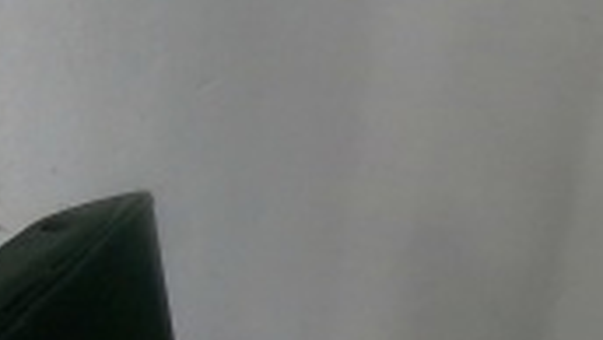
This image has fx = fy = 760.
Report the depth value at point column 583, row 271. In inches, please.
Depth: 7.7 in.
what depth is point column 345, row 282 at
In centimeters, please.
21.2 cm from the camera.
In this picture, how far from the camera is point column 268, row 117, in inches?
Around 8.0 in.
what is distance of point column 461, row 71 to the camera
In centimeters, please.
I'd say 18.8 cm.
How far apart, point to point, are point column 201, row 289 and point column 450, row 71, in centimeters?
Roughly 9.2 cm in a straight line.
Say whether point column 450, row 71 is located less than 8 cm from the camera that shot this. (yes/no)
No
